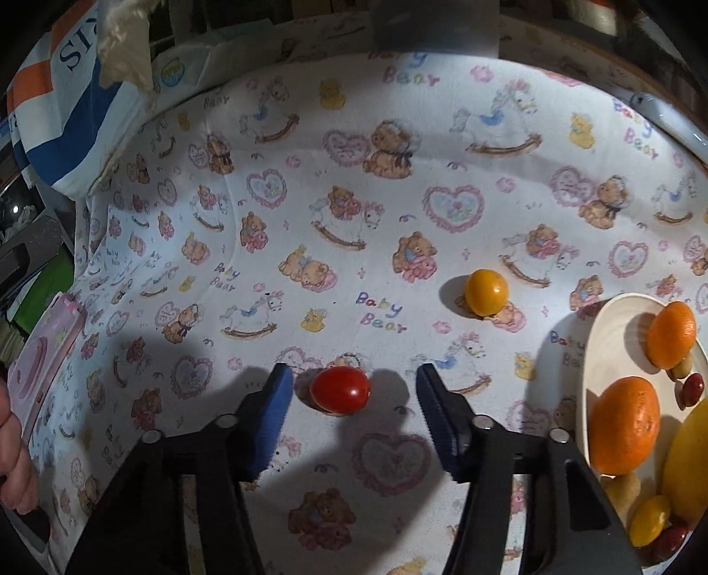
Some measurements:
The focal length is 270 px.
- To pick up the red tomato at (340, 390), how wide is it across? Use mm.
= 29
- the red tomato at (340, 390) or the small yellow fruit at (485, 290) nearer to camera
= red tomato
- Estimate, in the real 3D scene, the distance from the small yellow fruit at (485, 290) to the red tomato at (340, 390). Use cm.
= 9.8
